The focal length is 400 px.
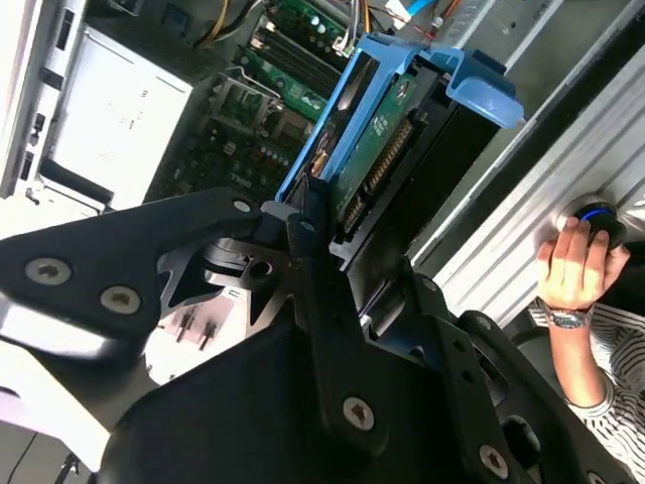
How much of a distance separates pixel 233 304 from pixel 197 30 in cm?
35.9

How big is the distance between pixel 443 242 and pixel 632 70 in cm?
33.0

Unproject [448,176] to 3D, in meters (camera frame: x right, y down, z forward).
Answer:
(0.037, -0.018, 0.114)

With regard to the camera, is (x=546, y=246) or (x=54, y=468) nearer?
(x=546, y=246)

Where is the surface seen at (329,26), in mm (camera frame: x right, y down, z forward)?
(9, -214, 398)

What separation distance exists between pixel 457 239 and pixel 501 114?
26.0 centimetres

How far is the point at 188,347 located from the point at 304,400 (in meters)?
0.625

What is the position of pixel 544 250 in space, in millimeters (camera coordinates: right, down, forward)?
(305, 14, 541)

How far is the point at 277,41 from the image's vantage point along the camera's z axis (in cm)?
39.9

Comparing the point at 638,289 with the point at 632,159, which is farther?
the point at 638,289

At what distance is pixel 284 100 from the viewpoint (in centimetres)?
43.7

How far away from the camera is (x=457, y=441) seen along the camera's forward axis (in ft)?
0.223

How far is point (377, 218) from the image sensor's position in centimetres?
12.3

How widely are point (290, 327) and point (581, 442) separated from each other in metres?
0.067

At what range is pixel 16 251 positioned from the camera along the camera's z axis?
0.218ft

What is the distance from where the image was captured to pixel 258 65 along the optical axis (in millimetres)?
419

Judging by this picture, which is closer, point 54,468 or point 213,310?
point 213,310

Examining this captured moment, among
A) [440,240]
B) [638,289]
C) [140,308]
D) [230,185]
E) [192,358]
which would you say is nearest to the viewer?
[140,308]

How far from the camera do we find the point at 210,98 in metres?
0.407

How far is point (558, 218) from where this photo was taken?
540 mm

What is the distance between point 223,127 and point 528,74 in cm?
31.7

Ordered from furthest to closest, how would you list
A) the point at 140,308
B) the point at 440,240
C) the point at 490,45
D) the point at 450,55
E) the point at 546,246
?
the point at 546,246, the point at 440,240, the point at 490,45, the point at 450,55, the point at 140,308

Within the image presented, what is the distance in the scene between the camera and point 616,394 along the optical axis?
2.403ft
